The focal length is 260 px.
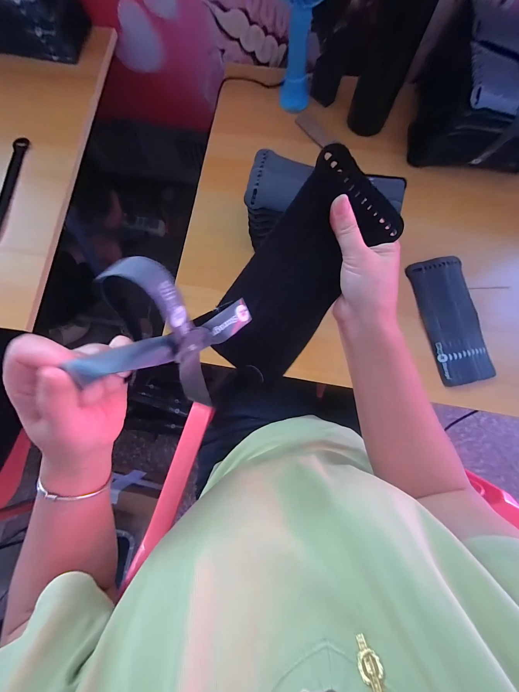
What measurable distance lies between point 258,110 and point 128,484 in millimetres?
981

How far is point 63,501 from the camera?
0.721 feet

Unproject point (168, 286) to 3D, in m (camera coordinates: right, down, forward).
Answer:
(-0.053, -0.035, 0.151)

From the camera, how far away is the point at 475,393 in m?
0.408

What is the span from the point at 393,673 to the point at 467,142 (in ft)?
2.259

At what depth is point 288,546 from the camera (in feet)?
0.617

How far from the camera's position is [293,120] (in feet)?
1.672

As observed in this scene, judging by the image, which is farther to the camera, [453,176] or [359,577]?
[453,176]

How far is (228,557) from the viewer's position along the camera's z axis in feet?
0.591

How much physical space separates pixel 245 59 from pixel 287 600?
88.4cm

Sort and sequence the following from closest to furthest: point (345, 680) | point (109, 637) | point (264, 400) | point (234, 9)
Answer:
point (345, 680), point (109, 637), point (264, 400), point (234, 9)

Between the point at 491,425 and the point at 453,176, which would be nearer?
the point at 453,176

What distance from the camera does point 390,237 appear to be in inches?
8.84

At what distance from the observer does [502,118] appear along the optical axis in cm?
41.7

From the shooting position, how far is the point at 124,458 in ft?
2.700

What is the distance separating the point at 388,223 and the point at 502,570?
26.3 centimetres

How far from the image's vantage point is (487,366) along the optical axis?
1.324 ft

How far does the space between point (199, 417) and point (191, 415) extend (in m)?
0.014

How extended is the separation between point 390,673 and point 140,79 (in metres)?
1.005

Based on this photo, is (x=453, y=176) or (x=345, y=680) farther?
(x=453, y=176)

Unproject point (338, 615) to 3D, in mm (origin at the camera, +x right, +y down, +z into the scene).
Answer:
(50, 170, 163)

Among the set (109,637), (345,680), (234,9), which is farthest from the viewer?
(234,9)

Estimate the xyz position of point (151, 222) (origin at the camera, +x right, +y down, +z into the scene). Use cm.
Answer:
(-41.2, -47.0, 98.4)
